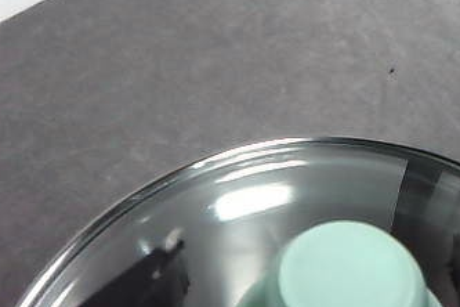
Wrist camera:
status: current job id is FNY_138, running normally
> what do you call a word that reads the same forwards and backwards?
it's called a palindrome, like "level".
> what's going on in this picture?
a clear domed lid with a pale green knob sits in front of a plain grey surface, with some bright reflections on it.
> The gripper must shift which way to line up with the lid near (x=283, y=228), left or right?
Left
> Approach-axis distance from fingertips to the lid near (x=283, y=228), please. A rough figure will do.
7 centimetres
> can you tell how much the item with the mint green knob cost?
no, i can't tell the price from a photo.
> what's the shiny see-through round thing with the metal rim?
it looks like a glass lid, like one for a pot or pan.
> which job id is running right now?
FNY_138
